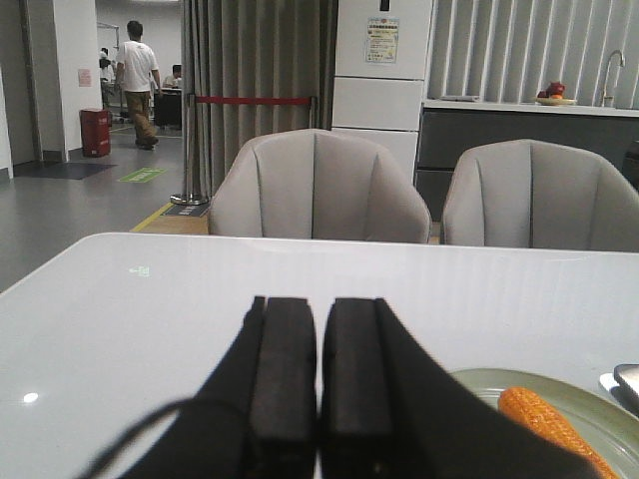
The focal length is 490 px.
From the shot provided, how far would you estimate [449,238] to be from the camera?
42.50 inches

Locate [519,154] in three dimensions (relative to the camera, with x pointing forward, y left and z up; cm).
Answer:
(119.6, -48.4, 15.4)

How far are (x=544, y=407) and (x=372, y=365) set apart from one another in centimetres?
35.0

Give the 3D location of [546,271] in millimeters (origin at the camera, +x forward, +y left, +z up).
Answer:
(783, -359, -87)

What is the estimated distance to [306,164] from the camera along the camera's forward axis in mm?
1159

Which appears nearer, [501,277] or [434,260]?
[501,277]

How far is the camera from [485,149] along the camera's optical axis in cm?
120.5

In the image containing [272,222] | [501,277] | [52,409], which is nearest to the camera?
[52,409]

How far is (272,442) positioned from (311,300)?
57.2 cm

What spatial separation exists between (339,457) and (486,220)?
1.15m

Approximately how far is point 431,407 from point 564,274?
2.599ft

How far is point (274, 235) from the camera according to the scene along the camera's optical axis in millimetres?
1119

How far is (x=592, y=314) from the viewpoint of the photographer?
0.64 m

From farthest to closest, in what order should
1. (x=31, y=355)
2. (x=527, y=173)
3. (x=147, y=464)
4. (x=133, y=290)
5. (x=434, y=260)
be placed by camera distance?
(x=527, y=173) > (x=434, y=260) > (x=133, y=290) > (x=31, y=355) > (x=147, y=464)

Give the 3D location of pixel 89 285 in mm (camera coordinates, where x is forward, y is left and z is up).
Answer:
(647, 303, -90)

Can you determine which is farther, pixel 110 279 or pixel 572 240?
pixel 572 240

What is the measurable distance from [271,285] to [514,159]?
777mm

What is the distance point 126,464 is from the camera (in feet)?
1.18

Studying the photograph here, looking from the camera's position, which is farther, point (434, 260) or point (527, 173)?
point (527, 173)

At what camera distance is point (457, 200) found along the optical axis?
110.9 cm

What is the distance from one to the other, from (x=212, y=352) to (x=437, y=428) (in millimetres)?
473

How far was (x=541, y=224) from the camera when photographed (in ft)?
3.85

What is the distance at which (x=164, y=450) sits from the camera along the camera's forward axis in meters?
0.07
